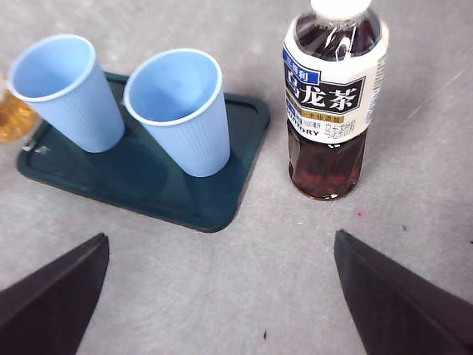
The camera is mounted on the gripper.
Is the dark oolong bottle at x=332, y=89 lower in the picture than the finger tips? No.
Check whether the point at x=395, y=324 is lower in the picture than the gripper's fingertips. Yes.
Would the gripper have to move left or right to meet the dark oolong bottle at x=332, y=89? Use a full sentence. Aligning the TCP with the dark oolong bottle at x=332, y=89 requires a shift to the right.
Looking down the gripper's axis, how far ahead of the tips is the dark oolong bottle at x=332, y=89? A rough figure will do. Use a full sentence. In the gripper's forward direction, the gap from the tips to the dark oolong bottle at x=332, y=89 measures 4 in.
